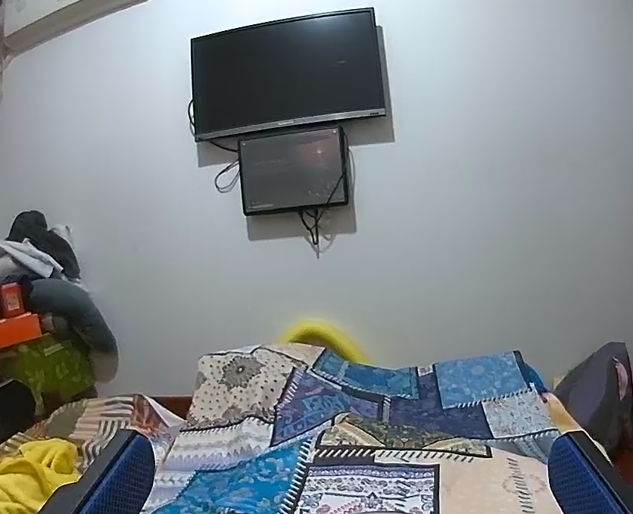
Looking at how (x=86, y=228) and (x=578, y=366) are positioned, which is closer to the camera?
(x=578, y=366)

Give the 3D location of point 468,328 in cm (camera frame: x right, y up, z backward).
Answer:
(58.1, -27.0, -171.4)

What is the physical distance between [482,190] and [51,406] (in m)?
1.716

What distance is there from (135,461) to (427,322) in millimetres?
1714

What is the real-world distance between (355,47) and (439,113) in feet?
1.312

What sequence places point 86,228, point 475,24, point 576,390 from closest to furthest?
1. point 576,390
2. point 475,24
3. point 86,228

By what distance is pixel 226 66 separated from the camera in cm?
169.3

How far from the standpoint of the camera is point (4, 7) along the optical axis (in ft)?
6.137

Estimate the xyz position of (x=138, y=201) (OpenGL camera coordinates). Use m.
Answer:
(-0.750, 0.243, -1.867)

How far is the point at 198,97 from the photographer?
171.9cm

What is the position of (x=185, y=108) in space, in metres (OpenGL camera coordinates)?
(-0.540, 0.614, -1.804)

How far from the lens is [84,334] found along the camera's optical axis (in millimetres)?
1809

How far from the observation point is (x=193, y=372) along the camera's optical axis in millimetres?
1899

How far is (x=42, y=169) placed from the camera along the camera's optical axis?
192.8 centimetres

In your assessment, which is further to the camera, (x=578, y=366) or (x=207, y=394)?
(x=578, y=366)

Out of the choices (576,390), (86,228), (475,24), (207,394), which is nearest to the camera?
(207,394)

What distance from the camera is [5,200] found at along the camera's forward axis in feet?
6.465

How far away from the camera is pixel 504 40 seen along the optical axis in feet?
5.195

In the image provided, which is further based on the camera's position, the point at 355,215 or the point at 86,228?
the point at 86,228

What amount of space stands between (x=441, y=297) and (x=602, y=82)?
3.662 ft

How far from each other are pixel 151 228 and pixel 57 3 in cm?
122.9

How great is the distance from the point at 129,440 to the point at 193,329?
6.086 feet

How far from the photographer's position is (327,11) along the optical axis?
5.333ft
